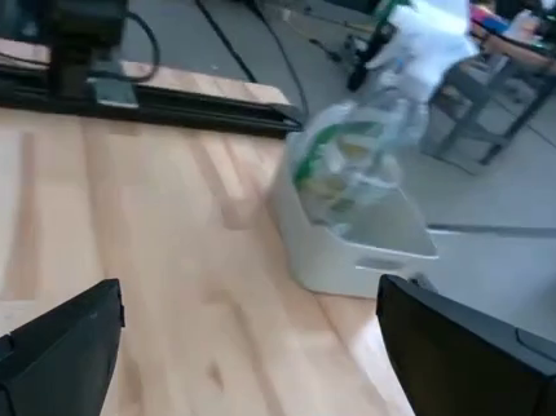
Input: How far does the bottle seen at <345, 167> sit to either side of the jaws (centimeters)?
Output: 11.5 centimeters right or so.
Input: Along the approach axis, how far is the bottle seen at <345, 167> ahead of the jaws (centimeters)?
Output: Approximately 32.4 centimeters.
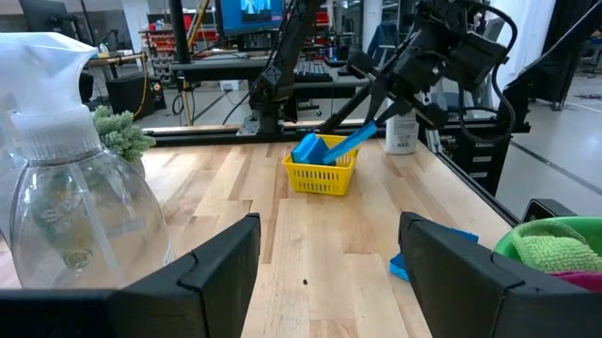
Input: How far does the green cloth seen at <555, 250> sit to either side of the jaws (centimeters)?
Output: 11.3 centimeters right or so.
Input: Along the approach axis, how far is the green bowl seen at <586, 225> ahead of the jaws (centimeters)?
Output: Approximately 7.3 centimeters.
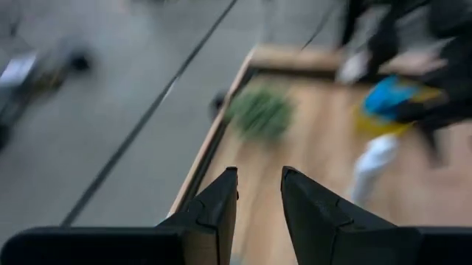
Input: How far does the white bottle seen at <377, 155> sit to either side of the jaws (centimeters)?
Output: 19.4 centimeters right or so.
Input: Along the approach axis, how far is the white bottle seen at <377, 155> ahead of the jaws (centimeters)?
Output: Approximately 22.0 centimeters.
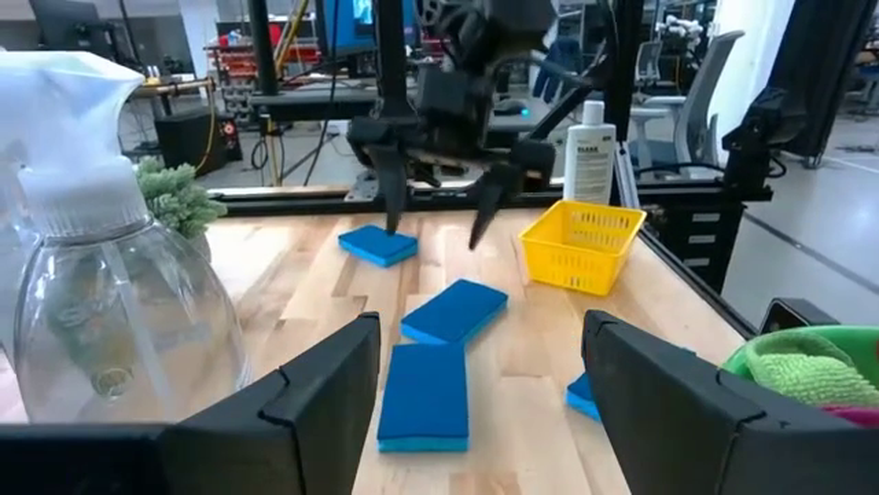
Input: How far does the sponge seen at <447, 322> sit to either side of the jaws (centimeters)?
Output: 0.8 centimeters left or so.
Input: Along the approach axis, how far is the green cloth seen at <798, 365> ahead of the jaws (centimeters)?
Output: Approximately 3.4 centimeters.
